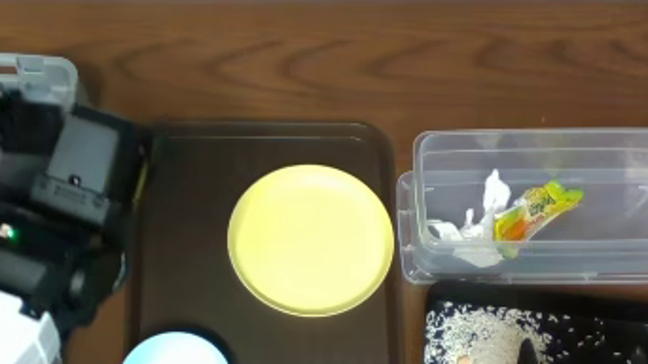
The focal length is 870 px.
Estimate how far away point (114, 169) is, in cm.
54.7
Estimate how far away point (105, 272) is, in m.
0.520
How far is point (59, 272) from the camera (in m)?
0.473
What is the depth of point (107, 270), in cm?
52.2
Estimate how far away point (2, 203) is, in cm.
50.2
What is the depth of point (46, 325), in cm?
47.3
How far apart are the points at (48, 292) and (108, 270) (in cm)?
6.6
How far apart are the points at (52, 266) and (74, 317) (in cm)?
5.2
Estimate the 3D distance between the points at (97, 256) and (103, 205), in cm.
4.5
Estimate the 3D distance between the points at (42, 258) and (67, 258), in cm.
1.4
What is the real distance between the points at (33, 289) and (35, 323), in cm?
1.9
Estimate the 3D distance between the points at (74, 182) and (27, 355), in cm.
12.1
